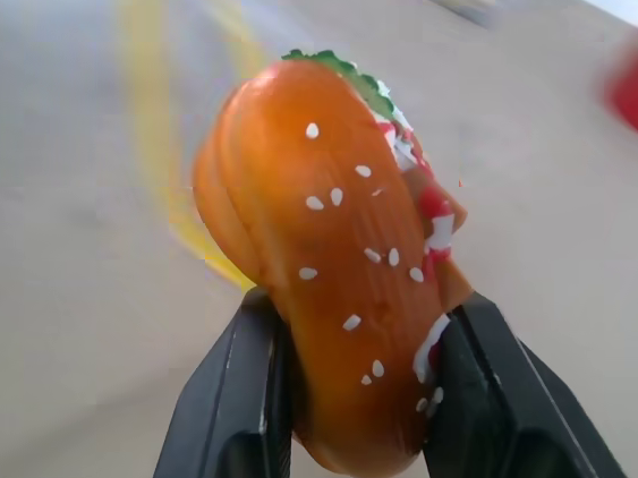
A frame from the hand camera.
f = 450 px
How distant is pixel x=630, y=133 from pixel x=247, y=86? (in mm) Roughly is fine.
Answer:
372 mm.
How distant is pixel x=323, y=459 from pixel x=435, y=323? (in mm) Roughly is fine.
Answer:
29 mm.
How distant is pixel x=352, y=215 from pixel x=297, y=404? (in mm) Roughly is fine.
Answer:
32 mm.
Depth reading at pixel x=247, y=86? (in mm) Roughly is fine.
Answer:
74 mm.
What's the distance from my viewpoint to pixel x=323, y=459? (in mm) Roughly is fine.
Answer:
72 mm.
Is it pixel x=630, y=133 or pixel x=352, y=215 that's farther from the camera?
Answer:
Pixel x=630, y=133.
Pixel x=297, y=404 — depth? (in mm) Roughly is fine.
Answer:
71 mm.
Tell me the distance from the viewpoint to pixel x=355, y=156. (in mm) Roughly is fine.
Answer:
64 mm.
